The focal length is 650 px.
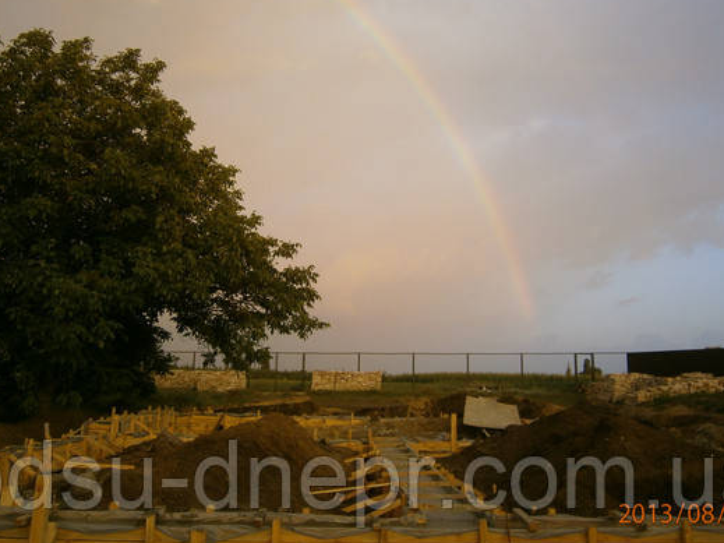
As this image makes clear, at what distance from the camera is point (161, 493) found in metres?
10.2

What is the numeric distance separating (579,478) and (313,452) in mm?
4939

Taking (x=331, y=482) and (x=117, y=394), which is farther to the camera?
(x=117, y=394)

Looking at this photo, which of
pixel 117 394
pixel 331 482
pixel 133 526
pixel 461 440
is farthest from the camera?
pixel 117 394

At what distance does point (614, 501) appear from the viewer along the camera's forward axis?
36.1 ft

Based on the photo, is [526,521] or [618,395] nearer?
[526,521]

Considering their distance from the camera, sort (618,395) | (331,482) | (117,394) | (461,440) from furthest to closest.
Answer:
(618,395), (117,394), (461,440), (331,482)

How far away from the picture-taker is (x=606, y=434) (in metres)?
12.5

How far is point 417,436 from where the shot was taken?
20.9 m

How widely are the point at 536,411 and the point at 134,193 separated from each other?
1759cm

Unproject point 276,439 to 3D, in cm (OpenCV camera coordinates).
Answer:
(-160, 313, 1239)

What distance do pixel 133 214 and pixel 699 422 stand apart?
20.5 metres

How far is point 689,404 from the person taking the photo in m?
27.9

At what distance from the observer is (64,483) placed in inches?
413

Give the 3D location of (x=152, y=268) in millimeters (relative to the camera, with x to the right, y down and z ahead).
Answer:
(-6491, -91, 20297)

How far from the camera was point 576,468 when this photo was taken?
11.6m

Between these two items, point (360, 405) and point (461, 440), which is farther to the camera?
point (360, 405)

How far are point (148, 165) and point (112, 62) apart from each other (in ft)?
14.8

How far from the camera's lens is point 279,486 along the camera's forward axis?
1115 centimetres

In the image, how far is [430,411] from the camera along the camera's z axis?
3012cm

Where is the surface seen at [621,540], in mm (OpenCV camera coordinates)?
(3234, 3354, 8277)

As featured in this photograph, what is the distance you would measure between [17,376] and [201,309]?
21.3 feet

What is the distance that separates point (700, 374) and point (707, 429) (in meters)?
12.8
